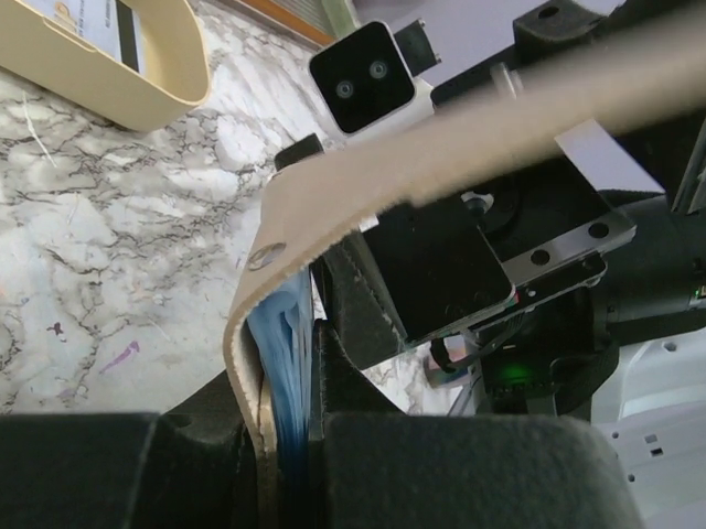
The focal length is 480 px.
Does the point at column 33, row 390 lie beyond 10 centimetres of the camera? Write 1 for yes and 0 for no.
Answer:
1
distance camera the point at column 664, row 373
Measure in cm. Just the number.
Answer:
26.7
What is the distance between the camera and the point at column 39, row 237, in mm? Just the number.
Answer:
201
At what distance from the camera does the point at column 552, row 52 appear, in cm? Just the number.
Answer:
16.8
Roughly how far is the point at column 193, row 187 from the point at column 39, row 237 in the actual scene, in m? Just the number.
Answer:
0.123
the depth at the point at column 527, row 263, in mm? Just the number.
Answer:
164
